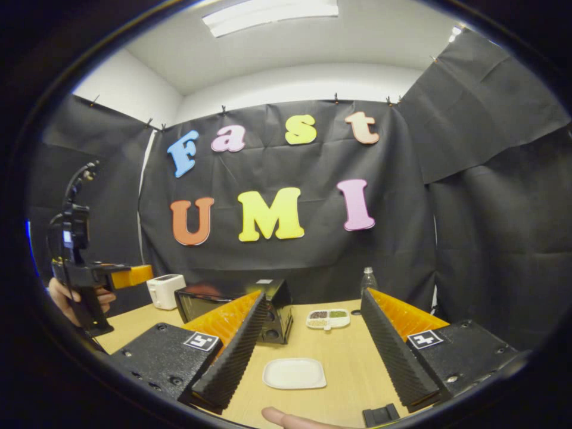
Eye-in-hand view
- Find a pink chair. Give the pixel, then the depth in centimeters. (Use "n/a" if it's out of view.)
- n/a
- i need the depth for the spot at (448,109)
- Around 52.7 centimeters.
- Length of the straight line joining the spot at (219,164) and the tray @ (329,319)? (Use "n/a" if it's out of view.)
- Around 108.3 centimeters.
